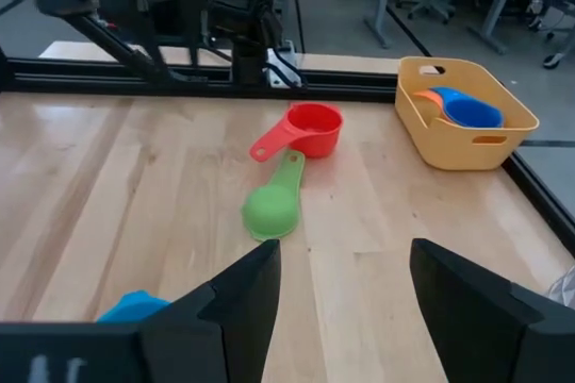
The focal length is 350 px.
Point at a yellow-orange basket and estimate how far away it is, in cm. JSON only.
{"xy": [457, 148], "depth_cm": 43.6}
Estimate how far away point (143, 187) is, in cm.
39.1
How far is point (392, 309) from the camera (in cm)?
31.5
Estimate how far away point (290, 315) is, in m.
0.301
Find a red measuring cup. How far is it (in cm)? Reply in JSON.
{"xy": [311, 134], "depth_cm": 42.1}
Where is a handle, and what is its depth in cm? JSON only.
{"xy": [282, 134], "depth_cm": 41.7}
